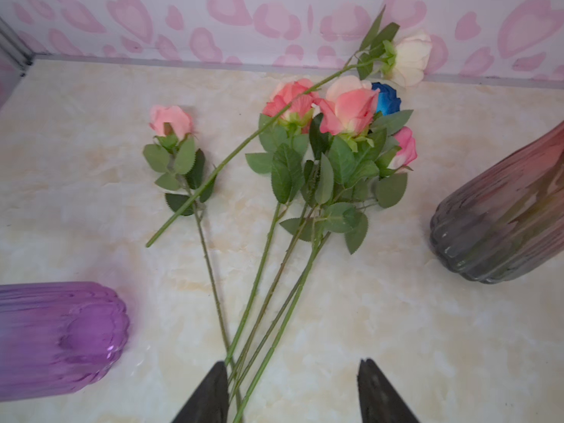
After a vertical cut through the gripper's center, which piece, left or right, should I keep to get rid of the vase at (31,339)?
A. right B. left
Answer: A. right
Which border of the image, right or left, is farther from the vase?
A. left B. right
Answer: B. right
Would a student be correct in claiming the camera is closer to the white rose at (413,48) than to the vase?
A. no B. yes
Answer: A. no
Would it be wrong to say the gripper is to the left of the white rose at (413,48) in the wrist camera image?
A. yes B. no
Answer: B. no
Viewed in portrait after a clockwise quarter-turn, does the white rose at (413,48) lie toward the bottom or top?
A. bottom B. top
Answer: A. bottom
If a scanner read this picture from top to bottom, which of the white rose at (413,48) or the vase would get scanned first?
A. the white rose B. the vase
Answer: A. the white rose
